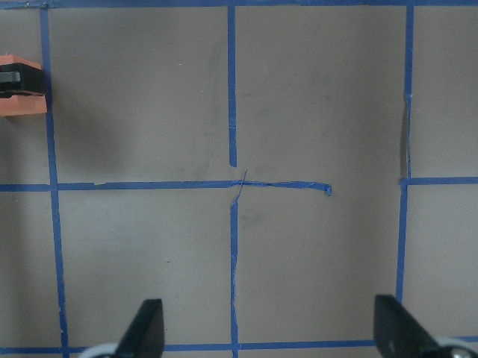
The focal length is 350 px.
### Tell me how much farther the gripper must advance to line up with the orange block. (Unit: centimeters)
26.4

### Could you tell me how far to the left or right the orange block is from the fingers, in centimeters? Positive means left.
28.1

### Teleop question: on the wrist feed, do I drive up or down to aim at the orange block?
up

